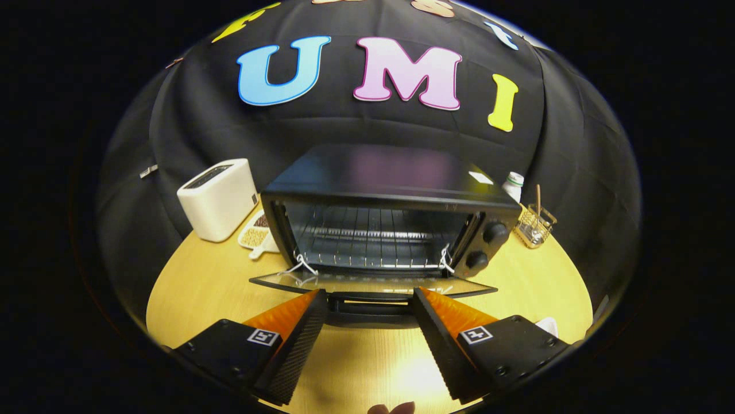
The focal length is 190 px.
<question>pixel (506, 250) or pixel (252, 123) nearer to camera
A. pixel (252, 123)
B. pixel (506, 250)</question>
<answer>B</answer>
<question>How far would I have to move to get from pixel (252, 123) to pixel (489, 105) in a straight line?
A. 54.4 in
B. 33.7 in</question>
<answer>B</answer>
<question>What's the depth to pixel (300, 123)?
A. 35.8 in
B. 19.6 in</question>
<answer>B</answer>
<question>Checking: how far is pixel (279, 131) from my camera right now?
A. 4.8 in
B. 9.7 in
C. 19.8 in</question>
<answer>C</answer>
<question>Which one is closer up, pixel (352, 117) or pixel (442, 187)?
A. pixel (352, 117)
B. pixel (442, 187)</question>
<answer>B</answer>
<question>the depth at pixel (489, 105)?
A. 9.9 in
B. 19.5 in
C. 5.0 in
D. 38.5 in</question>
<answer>B</answer>
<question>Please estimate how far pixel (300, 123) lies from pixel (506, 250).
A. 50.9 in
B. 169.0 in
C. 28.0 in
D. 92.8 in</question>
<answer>C</answer>
